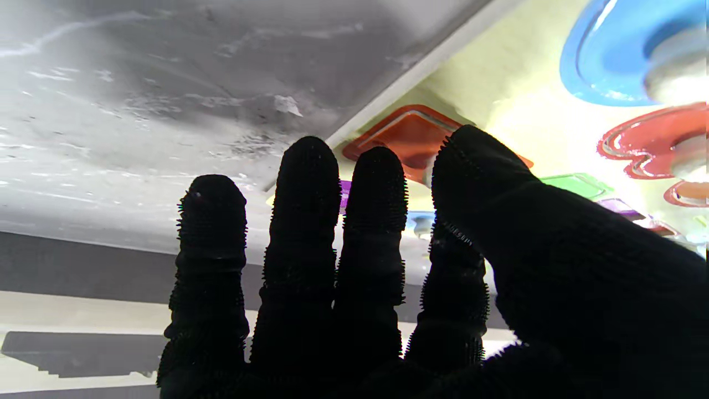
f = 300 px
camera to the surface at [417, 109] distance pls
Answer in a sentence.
The range from the camera to the surface at [417, 109] is 3.4 inches.
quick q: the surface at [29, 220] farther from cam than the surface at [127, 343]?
no
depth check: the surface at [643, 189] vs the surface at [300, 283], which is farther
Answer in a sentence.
Seen from the camera, of the surface at [643, 189] and the surface at [300, 283] the further one is the surface at [643, 189].
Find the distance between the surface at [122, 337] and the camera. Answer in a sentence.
From the viewpoint of this photo, the surface at [122, 337] is 14.4 inches away.
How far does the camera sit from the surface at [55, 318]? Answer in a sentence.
The surface at [55, 318] lies at roughly 13.0 inches from the camera.
